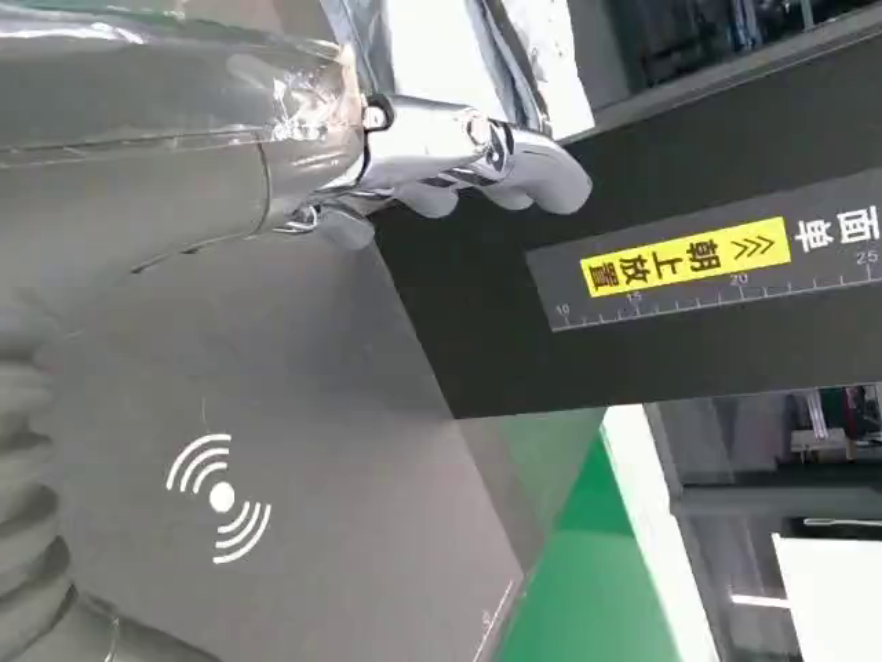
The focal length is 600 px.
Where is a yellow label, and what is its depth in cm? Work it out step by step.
Location: (737, 248)
Endpoints: (682, 237), (690, 281)
Size in the image = √((690 - 682)² + (281 - 237)²) = 45 px
Actual size ≈ 2.0 cm
Depth = focal length × actual size / size in the image = 600 × 2.0 / 45 = 26.7 cm
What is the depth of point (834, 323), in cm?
24.7
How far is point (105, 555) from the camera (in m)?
0.203
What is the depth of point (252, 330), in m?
0.269
